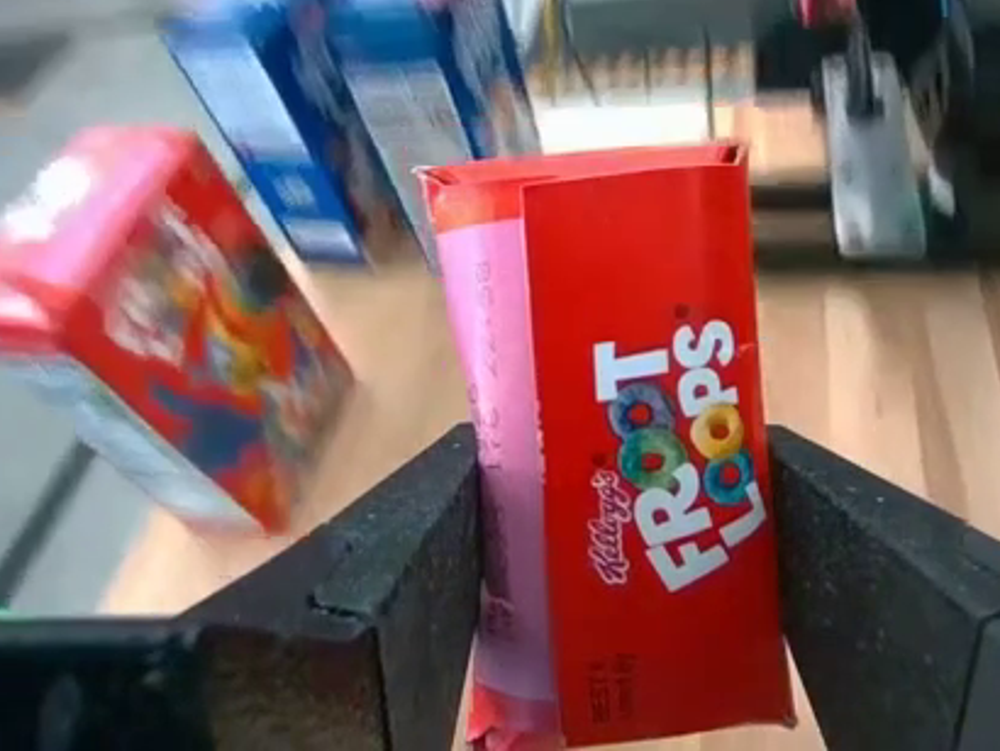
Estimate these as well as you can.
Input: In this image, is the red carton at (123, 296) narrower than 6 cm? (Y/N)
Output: N.
